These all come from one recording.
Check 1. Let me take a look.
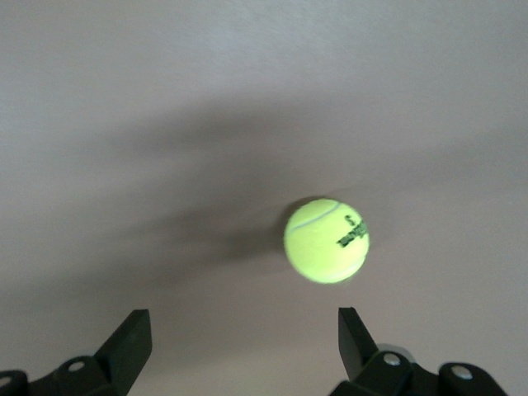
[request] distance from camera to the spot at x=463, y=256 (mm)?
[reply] Approximately 319 mm.
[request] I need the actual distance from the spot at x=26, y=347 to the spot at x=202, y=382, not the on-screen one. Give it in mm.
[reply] Approximately 196 mm.
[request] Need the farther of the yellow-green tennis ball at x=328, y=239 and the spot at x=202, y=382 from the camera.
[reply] The spot at x=202, y=382.
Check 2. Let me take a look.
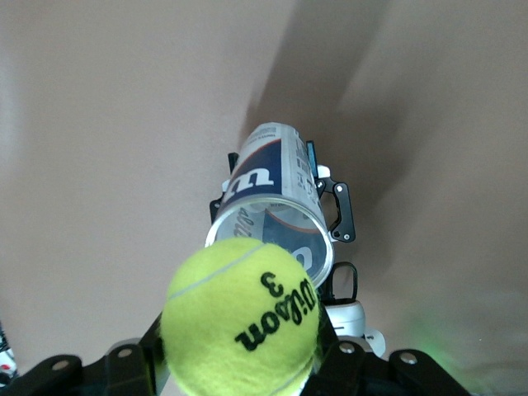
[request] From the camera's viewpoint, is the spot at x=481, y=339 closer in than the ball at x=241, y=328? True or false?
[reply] False.
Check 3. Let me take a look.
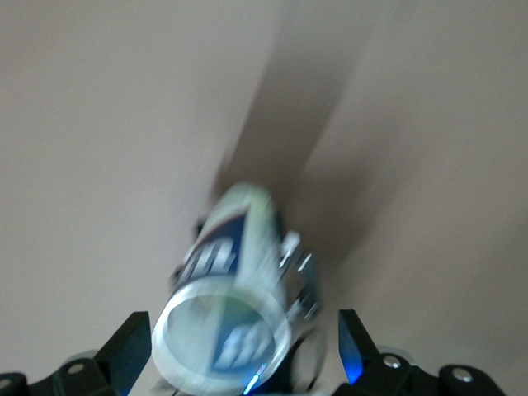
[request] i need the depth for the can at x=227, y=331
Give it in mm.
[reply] Approximately 203 mm.
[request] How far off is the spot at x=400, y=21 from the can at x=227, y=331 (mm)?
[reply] Approximately 295 mm.
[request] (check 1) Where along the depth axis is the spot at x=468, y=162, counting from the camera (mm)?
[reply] Approximately 284 mm.
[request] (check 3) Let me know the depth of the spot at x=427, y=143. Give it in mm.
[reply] Approximately 339 mm.
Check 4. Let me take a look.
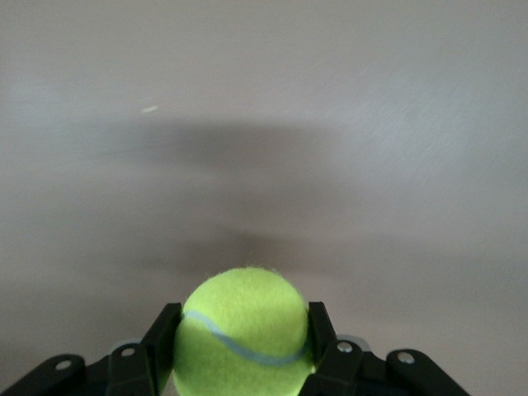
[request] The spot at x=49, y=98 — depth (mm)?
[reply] Approximately 266 mm.
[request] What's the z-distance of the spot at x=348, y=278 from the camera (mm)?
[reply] Approximately 261 mm.
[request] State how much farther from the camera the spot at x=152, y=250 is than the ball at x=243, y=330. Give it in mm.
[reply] Approximately 152 mm.
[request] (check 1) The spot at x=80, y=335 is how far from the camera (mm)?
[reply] Approximately 342 mm.
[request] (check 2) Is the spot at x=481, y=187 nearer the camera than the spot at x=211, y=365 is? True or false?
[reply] False.
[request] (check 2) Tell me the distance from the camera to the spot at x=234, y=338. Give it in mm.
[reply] Approximately 109 mm.
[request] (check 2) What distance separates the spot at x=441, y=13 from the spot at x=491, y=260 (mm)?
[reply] Approximately 337 mm.
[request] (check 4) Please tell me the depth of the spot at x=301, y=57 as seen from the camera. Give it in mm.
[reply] Approximately 235 mm.
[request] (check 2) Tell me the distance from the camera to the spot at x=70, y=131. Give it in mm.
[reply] Approximately 367 mm.
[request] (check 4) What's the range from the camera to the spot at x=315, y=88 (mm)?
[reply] Approximately 238 mm.
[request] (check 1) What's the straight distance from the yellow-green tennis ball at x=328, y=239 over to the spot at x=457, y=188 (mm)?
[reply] Approximately 140 mm.
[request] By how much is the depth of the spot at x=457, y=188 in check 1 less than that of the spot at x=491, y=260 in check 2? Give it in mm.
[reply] 151 mm.
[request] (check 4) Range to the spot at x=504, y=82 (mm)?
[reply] Approximately 221 mm.
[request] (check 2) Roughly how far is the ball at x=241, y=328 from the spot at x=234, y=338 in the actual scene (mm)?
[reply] Approximately 4 mm.
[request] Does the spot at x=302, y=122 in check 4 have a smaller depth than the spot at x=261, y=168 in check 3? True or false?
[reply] True.
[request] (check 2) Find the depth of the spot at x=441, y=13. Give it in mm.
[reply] Approximately 287 mm.
